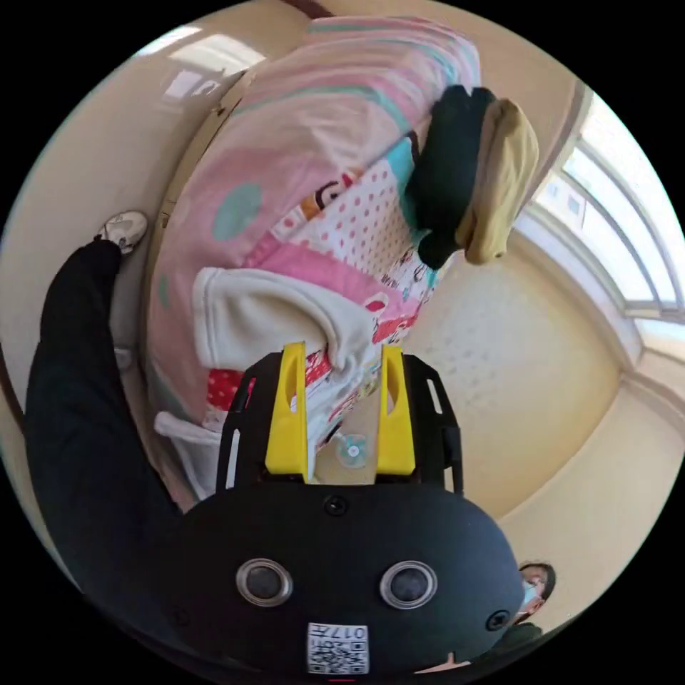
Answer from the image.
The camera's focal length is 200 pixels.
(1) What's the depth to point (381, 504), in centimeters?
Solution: 4.6 cm
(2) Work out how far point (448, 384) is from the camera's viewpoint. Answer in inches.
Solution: 60.7 in
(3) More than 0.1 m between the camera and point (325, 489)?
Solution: no
